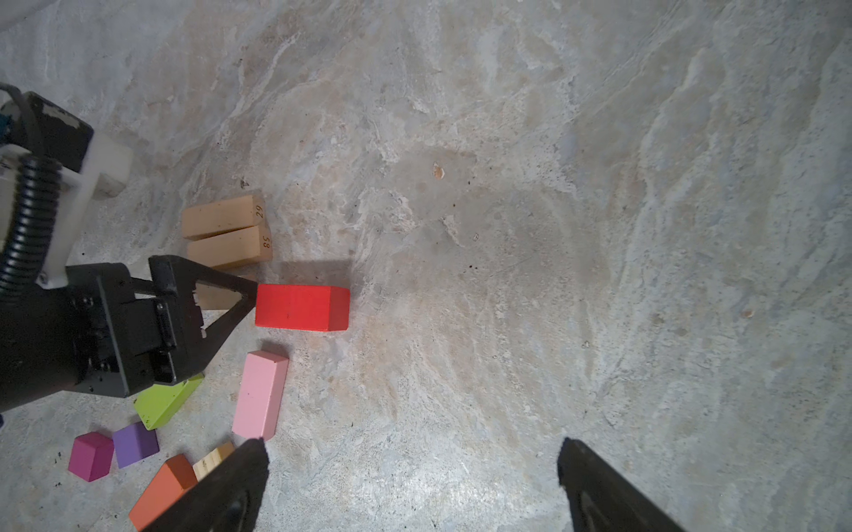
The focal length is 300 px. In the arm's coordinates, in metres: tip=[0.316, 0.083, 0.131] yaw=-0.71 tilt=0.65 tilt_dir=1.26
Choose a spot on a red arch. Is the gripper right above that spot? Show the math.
Red arch: pixel (300, 307)
Spot straight below the gripper: (456, 383)
Offset right in the picture ≈ -0.104 m
Offset up in the picture ≈ 0.049 m
Picture right, in the arm's axes = (cos(yaw), sin(yaw)) = (cos(-0.71), sin(-0.71)) = (0.758, -0.652)
Picture up, in the arm's axes = (-sin(yaw), cos(yaw)) = (0.652, 0.758)
Move = offset right × picture right + offset up × picture up = -0.104 × (0.758, -0.652) + 0.049 × (0.652, 0.758) = (-0.047, 0.105) m
New position = tip + move = (0.316, 0.083) + (-0.047, 0.105) = (0.269, 0.188) m
Distance to move = √((-0.047)² + 0.105²) = 0.115 m
Lined up (within 0.02 m)? 0.115 ≥ 0.02, so no
